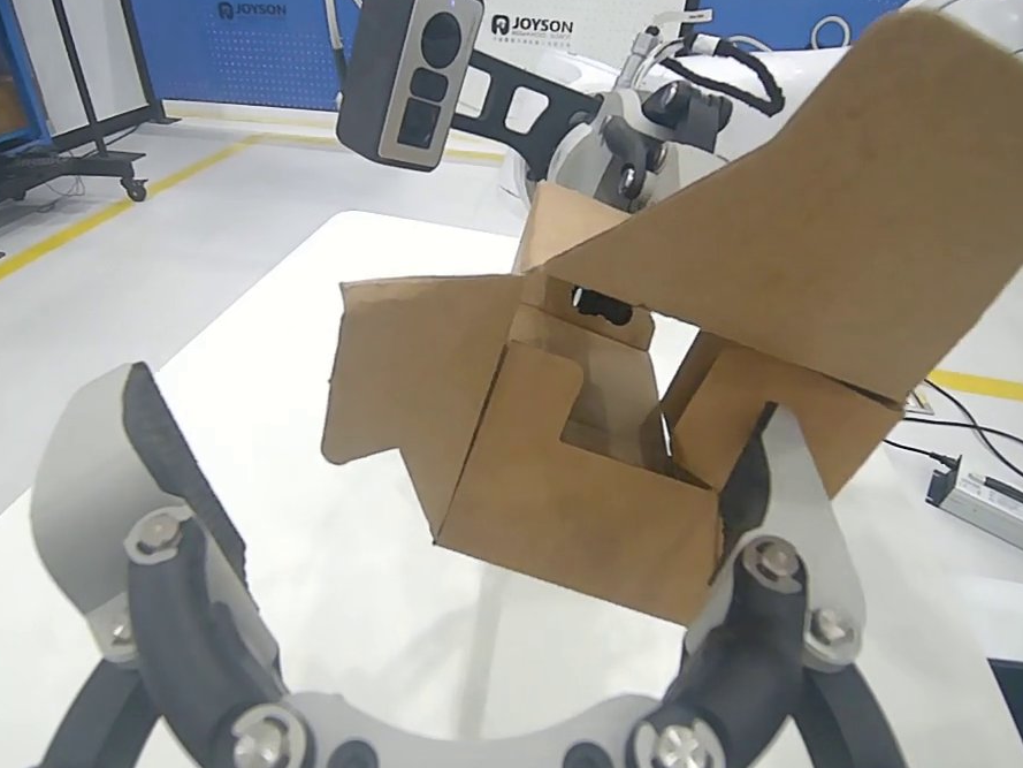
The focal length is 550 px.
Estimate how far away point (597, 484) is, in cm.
12.4
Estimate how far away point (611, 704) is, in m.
0.06
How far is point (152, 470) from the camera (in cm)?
8.2
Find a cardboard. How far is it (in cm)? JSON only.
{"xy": [834, 259], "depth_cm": 7.9}
